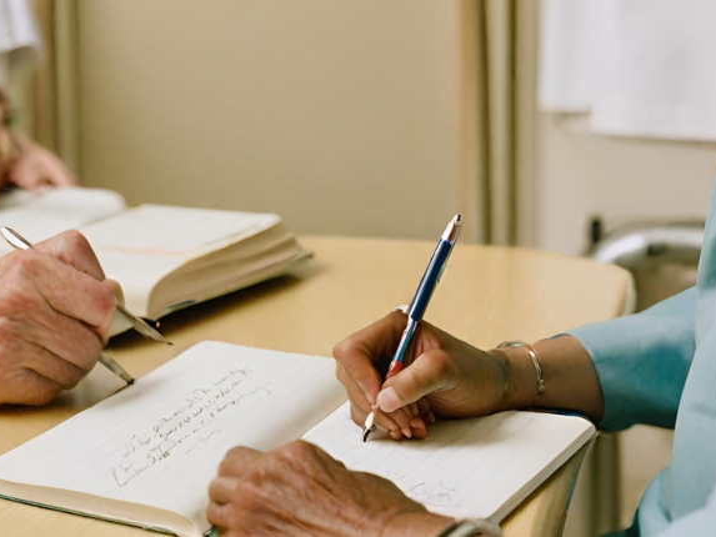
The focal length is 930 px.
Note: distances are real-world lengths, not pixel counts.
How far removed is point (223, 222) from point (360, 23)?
2.77 feet

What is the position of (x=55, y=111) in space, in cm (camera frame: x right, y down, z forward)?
(-63, -33, 193)

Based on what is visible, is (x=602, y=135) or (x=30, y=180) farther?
(x=602, y=135)

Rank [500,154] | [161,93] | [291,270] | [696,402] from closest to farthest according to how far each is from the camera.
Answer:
1. [696,402]
2. [291,270]
3. [500,154]
4. [161,93]

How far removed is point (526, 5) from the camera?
4.91ft

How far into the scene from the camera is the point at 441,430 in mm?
547

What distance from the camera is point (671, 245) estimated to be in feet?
4.80

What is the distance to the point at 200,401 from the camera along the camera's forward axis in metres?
0.59

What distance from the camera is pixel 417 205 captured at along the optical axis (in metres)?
1.74

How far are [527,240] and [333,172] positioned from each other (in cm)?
40

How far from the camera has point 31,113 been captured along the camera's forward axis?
1.93 metres

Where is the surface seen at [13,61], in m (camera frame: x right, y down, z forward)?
(-0.48, -0.29, 1.29)

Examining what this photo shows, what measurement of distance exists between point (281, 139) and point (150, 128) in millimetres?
295

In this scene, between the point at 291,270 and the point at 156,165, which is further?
the point at 156,165

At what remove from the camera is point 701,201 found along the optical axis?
1.45 metres

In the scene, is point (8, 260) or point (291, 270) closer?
point (8, 260)

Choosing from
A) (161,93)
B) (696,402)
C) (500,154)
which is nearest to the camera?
(696,402)

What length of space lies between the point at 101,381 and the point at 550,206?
1060mm

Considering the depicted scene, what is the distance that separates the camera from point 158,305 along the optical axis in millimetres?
770

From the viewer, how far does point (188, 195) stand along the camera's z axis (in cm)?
191

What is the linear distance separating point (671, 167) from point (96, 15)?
3.83 feet

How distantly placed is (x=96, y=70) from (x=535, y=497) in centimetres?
164

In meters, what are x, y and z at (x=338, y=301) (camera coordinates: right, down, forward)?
(-0.02, 0.03, 0.86)
